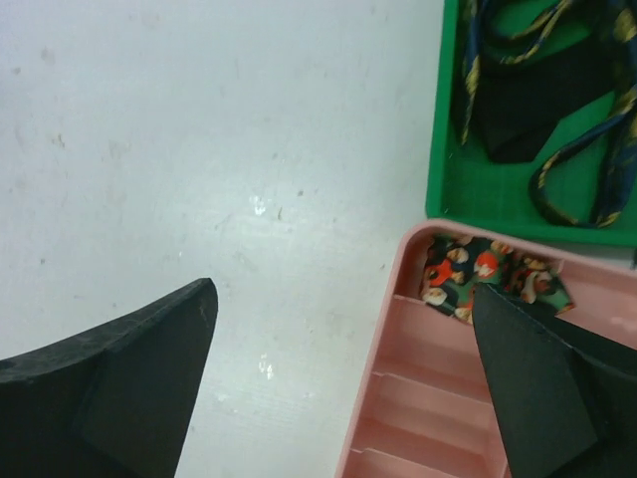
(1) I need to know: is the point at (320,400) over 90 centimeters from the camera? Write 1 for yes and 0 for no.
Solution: 0
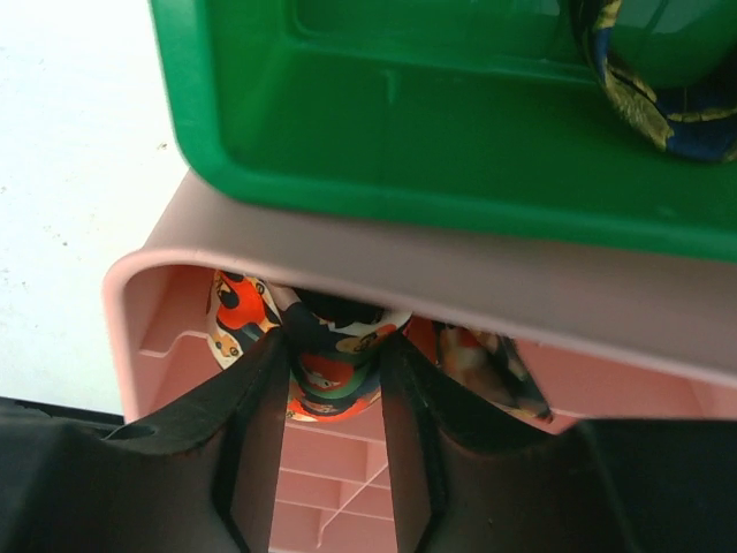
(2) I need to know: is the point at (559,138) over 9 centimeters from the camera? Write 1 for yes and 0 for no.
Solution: 1
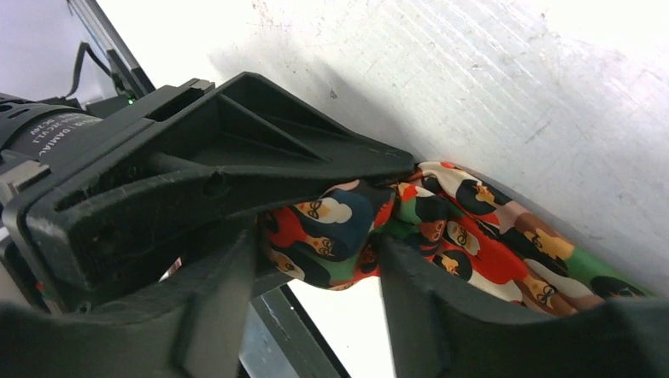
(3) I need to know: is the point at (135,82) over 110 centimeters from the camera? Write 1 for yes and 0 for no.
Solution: 0
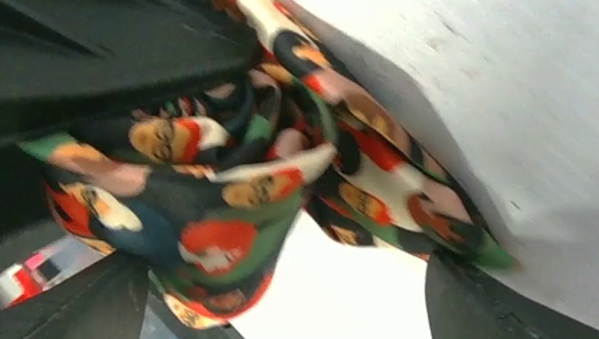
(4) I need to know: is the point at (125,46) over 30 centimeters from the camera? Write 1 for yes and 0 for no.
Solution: 0
